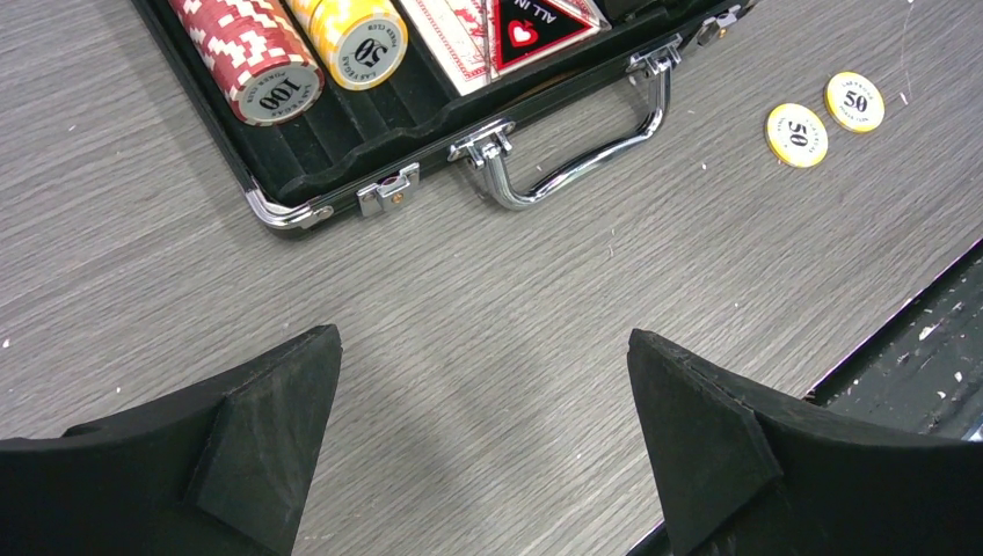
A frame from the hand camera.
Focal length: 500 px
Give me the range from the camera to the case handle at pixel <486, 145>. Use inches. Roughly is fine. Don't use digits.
nine inches
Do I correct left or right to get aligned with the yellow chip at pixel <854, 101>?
right
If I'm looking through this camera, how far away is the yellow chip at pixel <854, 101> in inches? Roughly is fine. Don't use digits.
twelve inches
